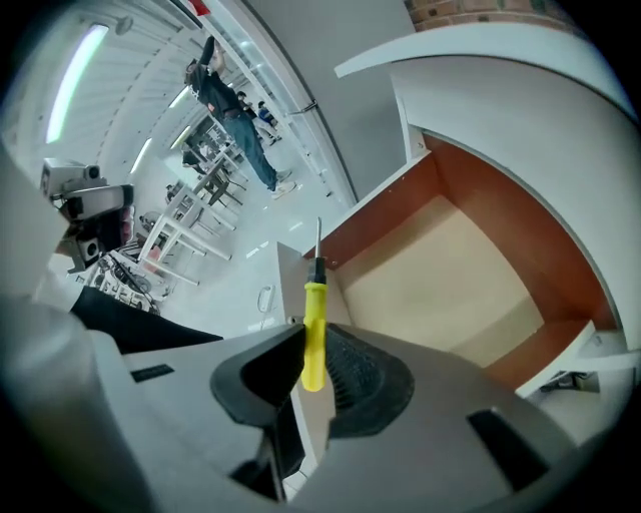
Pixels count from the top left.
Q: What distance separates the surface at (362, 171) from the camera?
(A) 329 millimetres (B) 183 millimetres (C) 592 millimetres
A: C
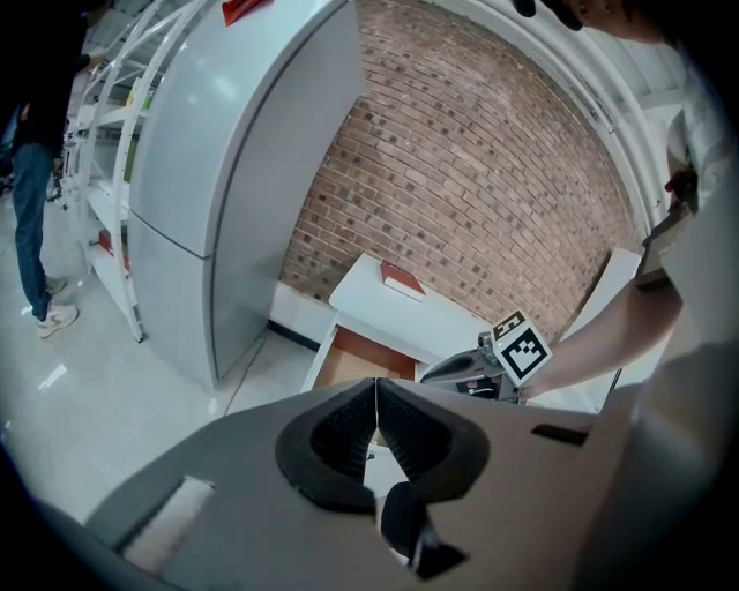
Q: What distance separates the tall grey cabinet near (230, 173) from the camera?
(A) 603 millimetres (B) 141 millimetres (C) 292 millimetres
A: C
